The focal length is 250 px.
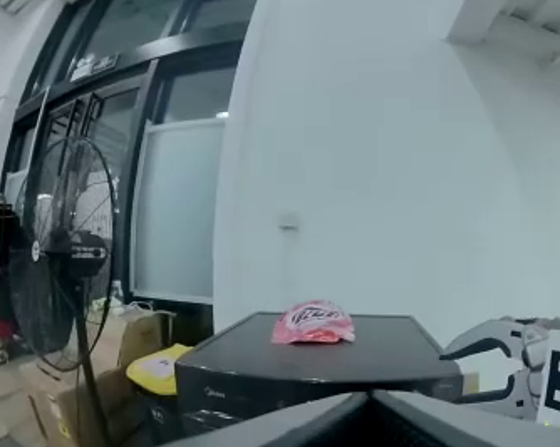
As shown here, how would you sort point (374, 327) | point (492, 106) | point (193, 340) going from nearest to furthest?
point (374, 327), point (492, 106), point (193, 340)

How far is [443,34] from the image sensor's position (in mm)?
1130

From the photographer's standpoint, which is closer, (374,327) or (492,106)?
(374,327)

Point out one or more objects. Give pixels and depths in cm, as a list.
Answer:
- machine (311, 354): 51.7 cm

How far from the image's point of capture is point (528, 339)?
14.6cm

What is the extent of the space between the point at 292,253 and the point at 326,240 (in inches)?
6.78

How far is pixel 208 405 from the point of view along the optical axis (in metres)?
0.447

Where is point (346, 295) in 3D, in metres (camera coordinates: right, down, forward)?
(0.298, 0.335, 1.116)

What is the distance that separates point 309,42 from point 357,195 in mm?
945

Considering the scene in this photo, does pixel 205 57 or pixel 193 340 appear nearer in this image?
pixel 193 340

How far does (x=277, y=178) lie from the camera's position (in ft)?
4.178

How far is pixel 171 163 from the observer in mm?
1873

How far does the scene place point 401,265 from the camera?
3.466 feet

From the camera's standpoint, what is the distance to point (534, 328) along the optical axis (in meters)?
0.152

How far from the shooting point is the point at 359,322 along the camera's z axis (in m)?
0.765

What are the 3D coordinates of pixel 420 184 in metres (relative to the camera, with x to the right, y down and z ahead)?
(0.645, -0.203, 1.074)

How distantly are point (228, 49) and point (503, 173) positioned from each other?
201.9cm

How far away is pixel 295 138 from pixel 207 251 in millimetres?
911
